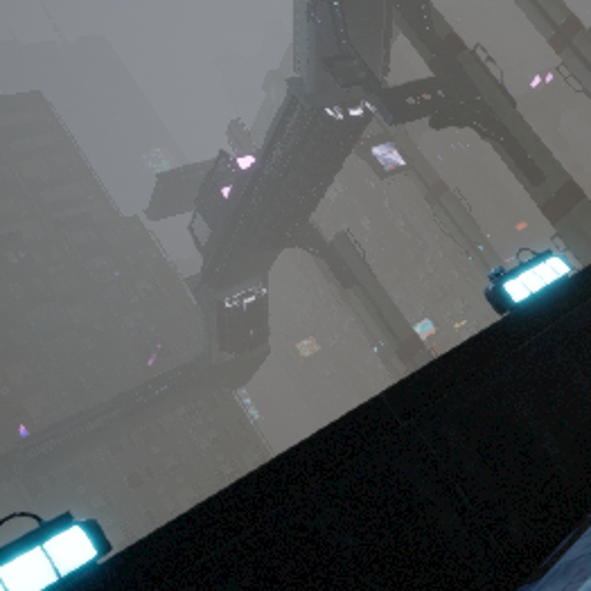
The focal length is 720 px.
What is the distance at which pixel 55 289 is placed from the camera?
64602 millimetres

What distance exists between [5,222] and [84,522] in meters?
65.4

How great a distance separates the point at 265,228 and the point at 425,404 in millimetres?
35699

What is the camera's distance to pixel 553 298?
26.0ft

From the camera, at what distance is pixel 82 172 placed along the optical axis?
7117 cm

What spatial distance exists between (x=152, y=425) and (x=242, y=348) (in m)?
14.6

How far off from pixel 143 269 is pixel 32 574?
6439cm

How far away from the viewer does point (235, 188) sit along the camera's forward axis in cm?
4135

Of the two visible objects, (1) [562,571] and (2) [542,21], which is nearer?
(1) [562,571]

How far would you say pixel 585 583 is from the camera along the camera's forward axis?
4.78 m

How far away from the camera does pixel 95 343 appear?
63.2 metres

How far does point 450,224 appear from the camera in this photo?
51642 mm

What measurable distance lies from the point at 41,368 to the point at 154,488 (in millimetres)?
13191

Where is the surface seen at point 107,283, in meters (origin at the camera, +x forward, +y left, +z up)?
(64.61, 15.41, 1.17)

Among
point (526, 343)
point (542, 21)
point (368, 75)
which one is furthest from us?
point (542, 21)

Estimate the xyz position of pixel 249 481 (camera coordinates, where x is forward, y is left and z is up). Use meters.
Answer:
(5.73, 0.31, -1.43)

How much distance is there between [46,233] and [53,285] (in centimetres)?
512

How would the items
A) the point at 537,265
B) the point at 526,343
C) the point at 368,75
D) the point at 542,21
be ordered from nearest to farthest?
1. the point at 526,343
2. the point at 537,265
3. the point at 368,75
4. the point at 542,21

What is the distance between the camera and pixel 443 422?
6.40m

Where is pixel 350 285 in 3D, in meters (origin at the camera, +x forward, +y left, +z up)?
(45.15, -3.69, 0.69)

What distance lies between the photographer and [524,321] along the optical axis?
24.9 ft

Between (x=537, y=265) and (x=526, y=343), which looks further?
(x=537, y=265)

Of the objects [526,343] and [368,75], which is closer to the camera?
[526,343]
